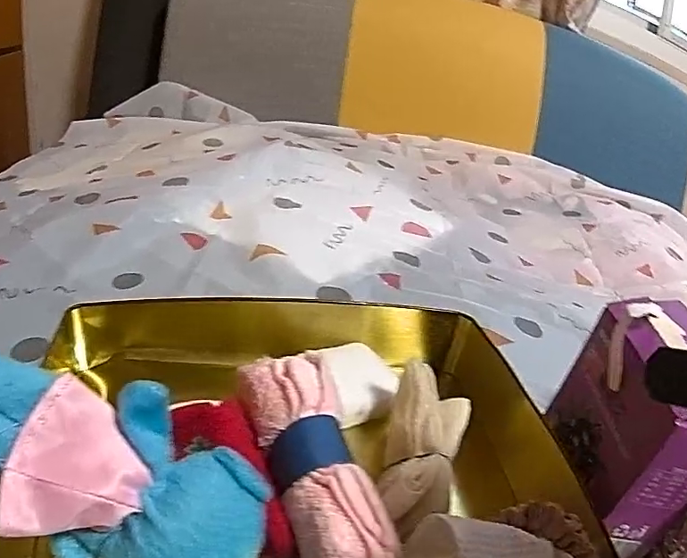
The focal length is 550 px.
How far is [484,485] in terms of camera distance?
0.31 meters

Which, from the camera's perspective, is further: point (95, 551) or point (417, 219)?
point (417, 219)

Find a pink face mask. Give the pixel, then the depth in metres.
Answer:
(64,467), 0.184 metres

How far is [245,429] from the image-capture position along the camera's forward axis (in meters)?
0.25

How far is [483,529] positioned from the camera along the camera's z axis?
208 mm

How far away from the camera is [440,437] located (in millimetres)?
285

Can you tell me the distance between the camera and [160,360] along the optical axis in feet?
1.16

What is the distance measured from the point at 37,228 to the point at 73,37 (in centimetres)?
105.7

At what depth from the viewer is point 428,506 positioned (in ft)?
0.80

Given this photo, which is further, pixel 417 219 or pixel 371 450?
pixel 417 219

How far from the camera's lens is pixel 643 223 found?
32.44 inches

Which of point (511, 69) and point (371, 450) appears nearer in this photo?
point (371, 450)

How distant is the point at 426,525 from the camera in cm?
21.7

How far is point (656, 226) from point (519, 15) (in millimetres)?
503

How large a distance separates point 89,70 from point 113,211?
1.01 m

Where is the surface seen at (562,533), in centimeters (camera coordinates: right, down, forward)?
(10.7, 10.6, 22.0)

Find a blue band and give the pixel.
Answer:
(311, 460)

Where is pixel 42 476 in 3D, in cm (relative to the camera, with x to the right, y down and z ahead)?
(-11.6, 7.3, 17.9)

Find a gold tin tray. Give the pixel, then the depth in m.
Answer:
(287, 333), 0.370 m

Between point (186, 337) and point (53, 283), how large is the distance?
164mm
